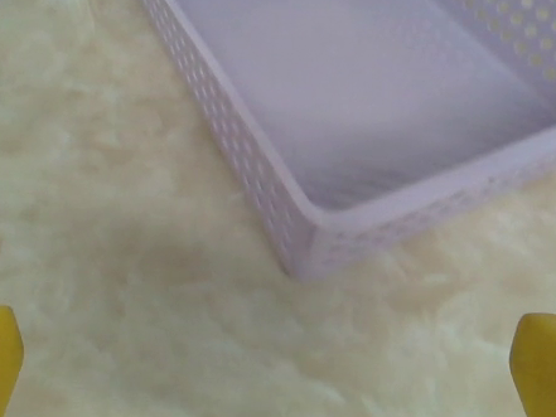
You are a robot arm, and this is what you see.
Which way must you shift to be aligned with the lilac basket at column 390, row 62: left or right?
Right
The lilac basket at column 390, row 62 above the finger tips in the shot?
Yes
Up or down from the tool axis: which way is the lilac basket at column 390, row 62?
Down
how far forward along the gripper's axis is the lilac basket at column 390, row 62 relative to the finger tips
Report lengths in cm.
29.8 centimeters
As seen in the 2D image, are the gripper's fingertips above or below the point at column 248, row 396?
Above
